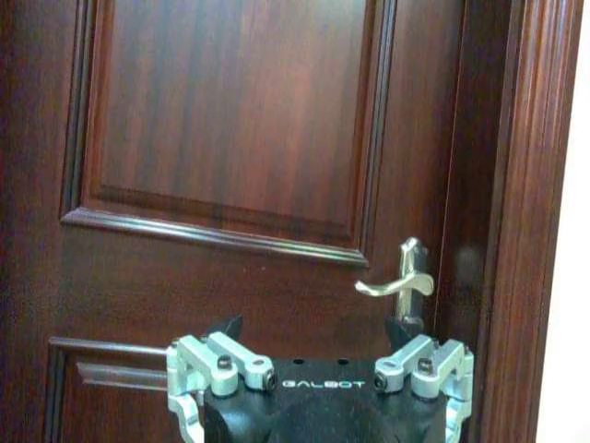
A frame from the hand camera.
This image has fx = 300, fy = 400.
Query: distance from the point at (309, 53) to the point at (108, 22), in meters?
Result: That's roughly 0.281 meters.
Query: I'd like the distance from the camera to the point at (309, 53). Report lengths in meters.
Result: That's 0.451 meters.
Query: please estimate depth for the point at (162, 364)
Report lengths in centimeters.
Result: Close to 44.8 centimeters.
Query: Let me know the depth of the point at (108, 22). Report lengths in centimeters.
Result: The depth is 41.5 centimeters.
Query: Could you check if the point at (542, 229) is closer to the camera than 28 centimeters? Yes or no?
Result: No
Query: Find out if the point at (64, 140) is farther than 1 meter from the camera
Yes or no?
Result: No
